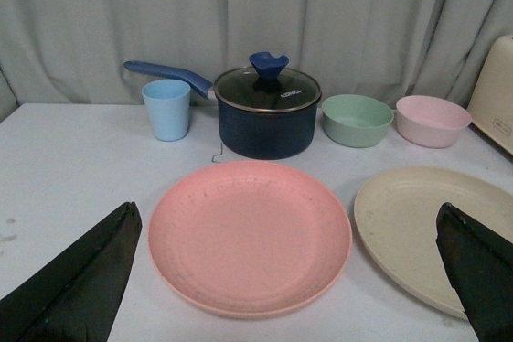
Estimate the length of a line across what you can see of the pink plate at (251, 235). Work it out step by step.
Physical span ≈ 22.2 cm
Edges: (148, 239), (351, 239)
Apparent span = 351 − 148 = 203 px
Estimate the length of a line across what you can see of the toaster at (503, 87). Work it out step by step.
Physical span ≈ 18.5 cm
Edges: (503, 37), (503, 149)
Apparent span = 149 − 37 = 112 px
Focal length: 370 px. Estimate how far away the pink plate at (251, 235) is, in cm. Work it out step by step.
Depth = focal length × physical span / apparent span = 370 × 22.2 / 203 = 40.5 cm
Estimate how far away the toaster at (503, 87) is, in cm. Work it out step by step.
Depth = focal length × physical span / apparent span = 370 × 18.5 / 112 = 61.1 cm
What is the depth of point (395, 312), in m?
0.352
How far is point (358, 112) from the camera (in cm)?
66.5
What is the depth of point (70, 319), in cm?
6.9
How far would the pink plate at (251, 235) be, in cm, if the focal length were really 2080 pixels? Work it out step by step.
Depth = focal length × physical span / apparent span = 2080 × 22.2 / 203 = 227.5 cm
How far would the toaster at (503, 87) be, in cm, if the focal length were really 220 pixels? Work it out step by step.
Depth = focal length × physical span / apparent span = 220 × 18.5 / 112 = 36.3 cm
